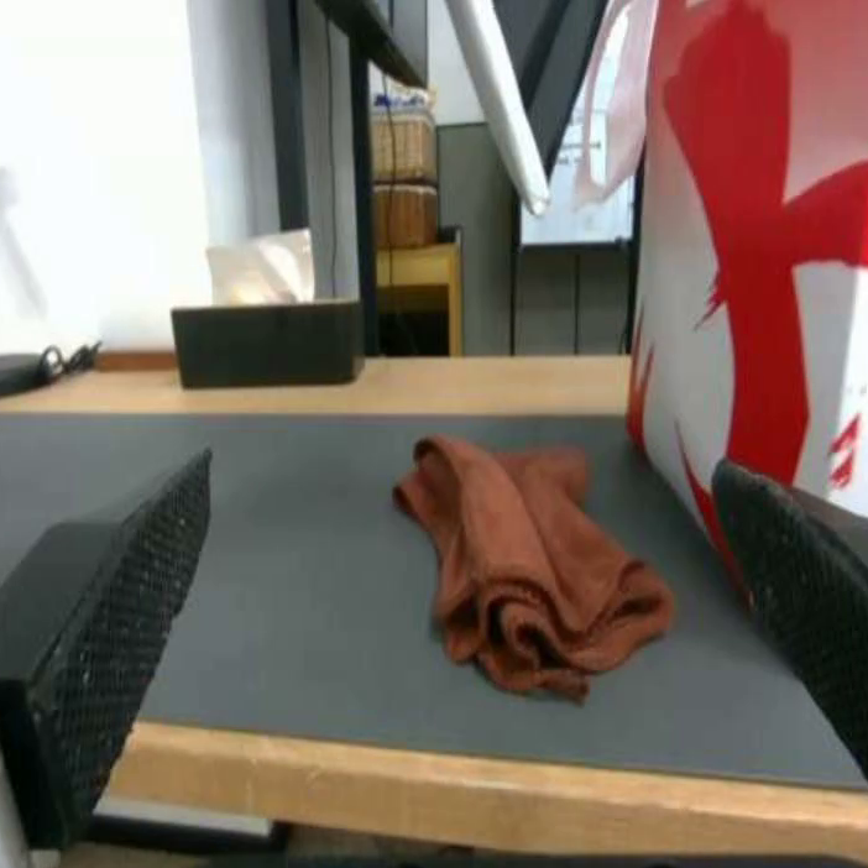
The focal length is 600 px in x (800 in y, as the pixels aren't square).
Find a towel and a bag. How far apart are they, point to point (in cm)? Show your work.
Towel: pixel (524, 560), depth: about 28.0 cm
Bag: pixel (804, 246), depth: about 25.3 cm
Gap in the image plane: about 15.4 cm
Depth gap = 28.0 - 25.3 = 2.7 cm
Distance = sqrt(gap in the image plane^2 + depth gap^2) = sqrt(15.4^2 + 2.7^2) = 15.6 cm
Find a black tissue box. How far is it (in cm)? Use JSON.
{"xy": [265, 344], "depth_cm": 76.4}
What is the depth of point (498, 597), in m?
0.274
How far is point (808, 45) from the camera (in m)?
0.248
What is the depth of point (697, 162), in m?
0.341
